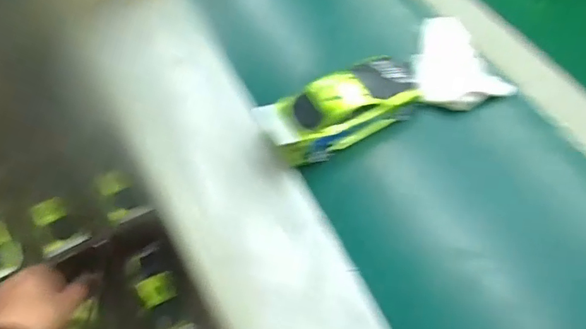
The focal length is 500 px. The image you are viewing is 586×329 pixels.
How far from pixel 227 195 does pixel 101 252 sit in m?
0.266

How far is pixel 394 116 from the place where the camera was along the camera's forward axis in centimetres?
39.7

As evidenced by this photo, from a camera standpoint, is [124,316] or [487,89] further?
[124,316]

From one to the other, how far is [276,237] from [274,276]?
2.8 cm

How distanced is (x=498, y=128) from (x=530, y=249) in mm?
135

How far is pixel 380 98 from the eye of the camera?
380 millimetres

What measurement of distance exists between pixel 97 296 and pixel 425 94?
39.4 centimetres

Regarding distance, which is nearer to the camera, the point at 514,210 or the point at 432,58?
the point at 432,58

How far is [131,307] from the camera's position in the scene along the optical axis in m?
0.541

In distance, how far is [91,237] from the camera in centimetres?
57.8

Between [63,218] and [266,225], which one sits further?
[63,218]

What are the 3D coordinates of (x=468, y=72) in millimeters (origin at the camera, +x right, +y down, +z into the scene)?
(148, -77, 412)

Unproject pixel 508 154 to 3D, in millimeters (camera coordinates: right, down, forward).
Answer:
(193, -9, 439)

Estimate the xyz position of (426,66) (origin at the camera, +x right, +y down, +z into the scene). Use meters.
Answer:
(0.115, -0.084, 0.422)

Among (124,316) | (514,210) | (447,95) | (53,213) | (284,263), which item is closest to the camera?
(284,263)

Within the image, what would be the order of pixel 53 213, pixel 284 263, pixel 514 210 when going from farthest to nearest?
pixel 53 213 → pixel 514 210 → pixel 284 263

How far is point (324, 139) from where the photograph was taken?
376mm

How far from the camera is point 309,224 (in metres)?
0.360

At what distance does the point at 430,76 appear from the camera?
16.25 inches

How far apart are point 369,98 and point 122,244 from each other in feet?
1.121

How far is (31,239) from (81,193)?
72 mm

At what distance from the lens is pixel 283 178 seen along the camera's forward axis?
0.376 metres

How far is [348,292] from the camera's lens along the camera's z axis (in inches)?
13.09
